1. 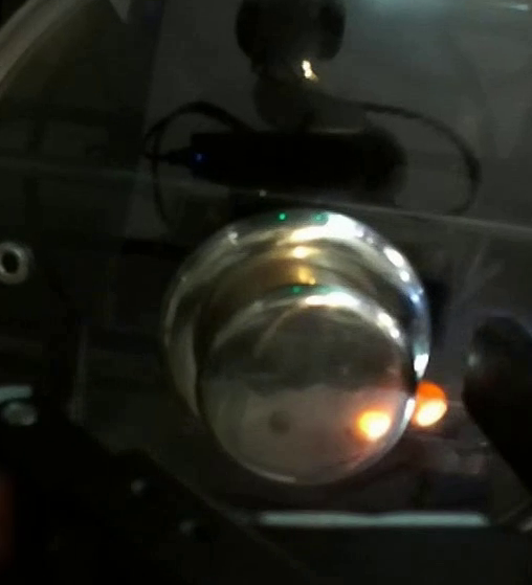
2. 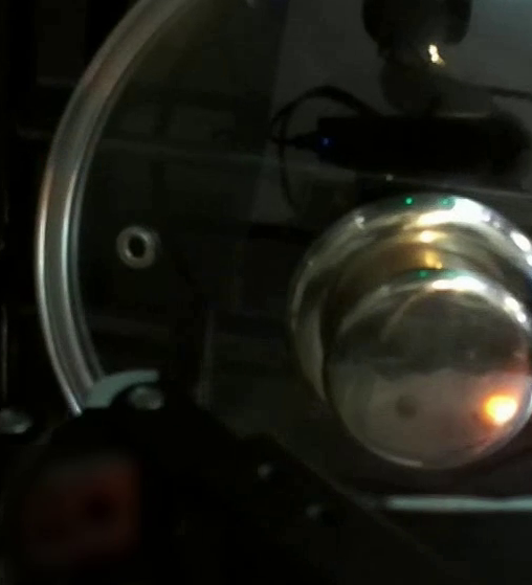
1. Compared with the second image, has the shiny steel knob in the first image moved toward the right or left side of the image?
left
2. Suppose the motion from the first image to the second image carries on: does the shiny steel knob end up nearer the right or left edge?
right
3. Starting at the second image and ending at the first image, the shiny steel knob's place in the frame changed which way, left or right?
left
